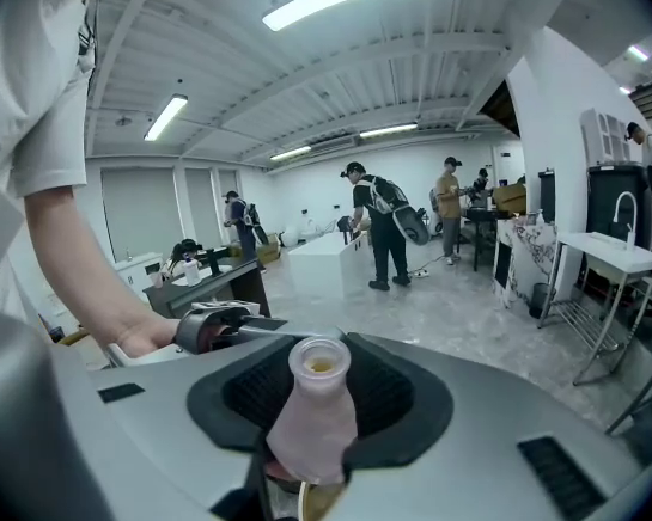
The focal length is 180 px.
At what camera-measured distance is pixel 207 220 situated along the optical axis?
160.54 inches

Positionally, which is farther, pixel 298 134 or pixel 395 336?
pixel 298 134

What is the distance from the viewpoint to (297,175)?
534.8 cm

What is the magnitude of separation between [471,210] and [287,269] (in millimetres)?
3323

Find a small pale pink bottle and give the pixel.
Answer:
(314,421)

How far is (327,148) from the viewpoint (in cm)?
429.6

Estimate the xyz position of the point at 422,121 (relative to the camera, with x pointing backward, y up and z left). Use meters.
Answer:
(-3.186, 3.160, -2.263)

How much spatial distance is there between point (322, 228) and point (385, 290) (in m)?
3.692

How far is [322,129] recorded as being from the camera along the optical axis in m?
3.365

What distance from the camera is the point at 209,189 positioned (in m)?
4.046

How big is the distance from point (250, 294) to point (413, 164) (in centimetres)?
493.7

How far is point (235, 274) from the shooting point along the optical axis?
1253 millimetres

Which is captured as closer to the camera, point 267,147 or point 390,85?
point 390,85

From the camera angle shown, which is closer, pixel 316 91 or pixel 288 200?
pixel 316 91

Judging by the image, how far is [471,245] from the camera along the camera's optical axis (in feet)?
10.915

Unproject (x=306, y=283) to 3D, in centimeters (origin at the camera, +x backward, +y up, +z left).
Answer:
(-238.2, -31.1, 25.3)

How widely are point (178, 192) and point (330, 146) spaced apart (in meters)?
3.921

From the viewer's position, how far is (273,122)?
9.732 feet
